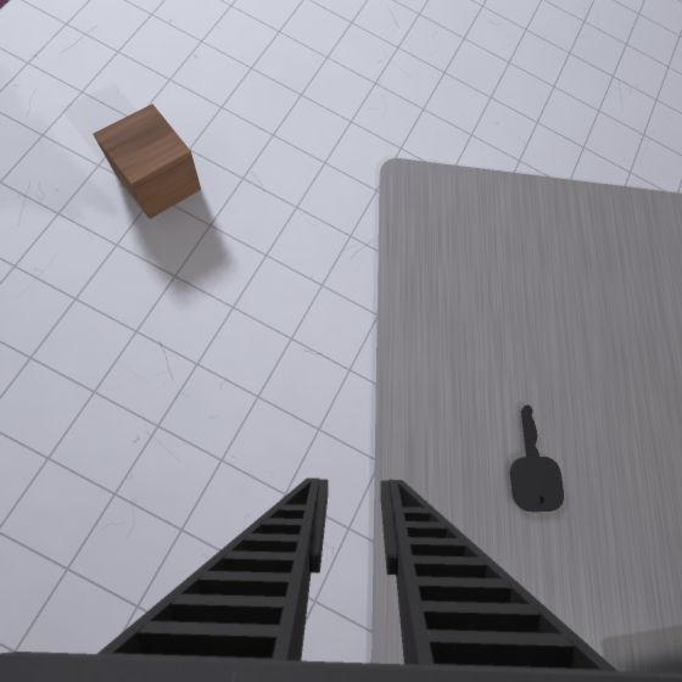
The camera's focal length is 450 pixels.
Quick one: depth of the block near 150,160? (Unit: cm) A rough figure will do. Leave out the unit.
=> 23
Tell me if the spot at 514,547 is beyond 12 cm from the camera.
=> yes
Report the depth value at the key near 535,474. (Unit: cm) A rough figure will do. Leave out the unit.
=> 24
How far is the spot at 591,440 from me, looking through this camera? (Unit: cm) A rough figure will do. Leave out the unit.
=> 26
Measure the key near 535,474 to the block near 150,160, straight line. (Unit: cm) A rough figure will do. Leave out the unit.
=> 26
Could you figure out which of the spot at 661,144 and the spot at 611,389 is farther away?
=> spot at 661,144
